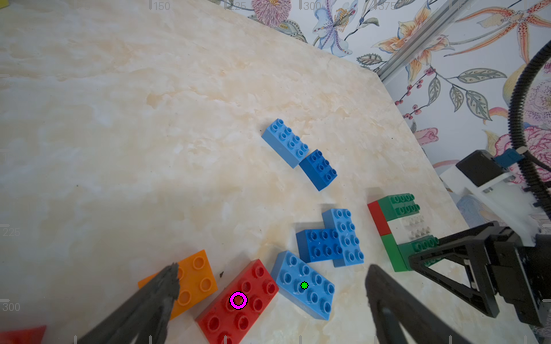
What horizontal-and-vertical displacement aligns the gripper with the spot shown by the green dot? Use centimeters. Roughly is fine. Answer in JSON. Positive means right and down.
{"right_cm": 3, "down_cm": 8}
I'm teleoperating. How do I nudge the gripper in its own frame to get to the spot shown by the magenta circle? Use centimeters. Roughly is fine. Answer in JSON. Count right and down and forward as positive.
{"right_cm": -3, "down_cm": 7, "forward_cm": 3}
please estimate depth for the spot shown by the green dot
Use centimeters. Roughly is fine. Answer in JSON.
{"estimate_cm": 18}
